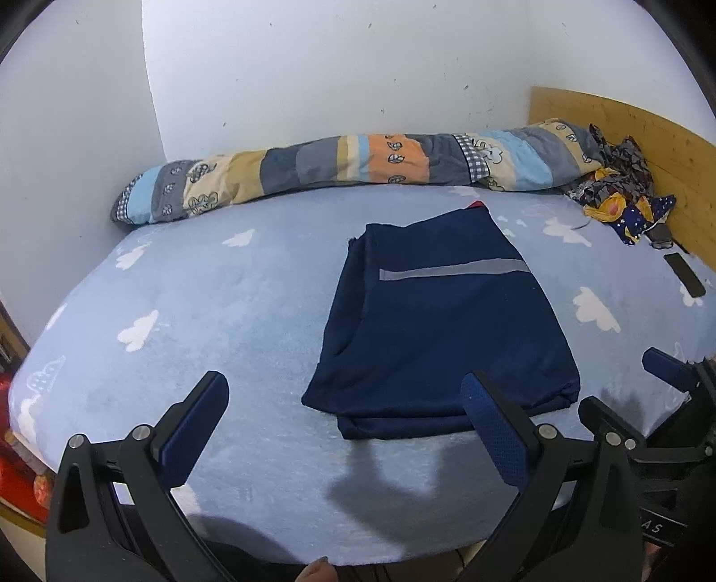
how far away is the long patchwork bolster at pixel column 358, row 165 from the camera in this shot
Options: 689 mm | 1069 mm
689 mm

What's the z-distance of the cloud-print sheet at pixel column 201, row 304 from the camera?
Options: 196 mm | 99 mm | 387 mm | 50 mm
387 mm

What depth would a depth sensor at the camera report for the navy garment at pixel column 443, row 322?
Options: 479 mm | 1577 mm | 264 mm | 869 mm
264 mm

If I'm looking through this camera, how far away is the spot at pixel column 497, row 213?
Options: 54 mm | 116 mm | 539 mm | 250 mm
539 mm

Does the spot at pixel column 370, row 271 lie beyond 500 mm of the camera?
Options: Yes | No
No

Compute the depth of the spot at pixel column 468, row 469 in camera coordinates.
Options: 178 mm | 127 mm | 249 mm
178 mm

